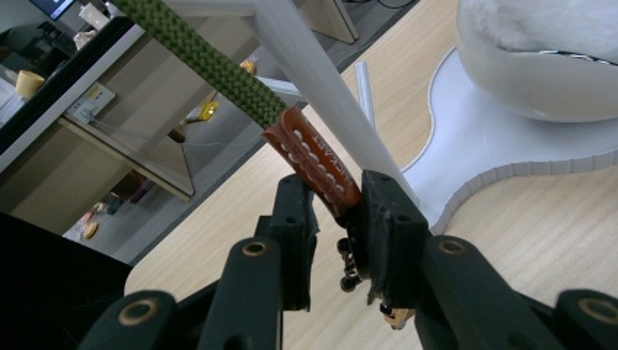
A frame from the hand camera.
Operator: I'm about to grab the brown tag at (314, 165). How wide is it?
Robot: 0.012 m.
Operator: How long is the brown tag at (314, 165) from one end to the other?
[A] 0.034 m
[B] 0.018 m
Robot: A
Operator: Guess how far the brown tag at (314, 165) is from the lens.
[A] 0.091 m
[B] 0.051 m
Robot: A
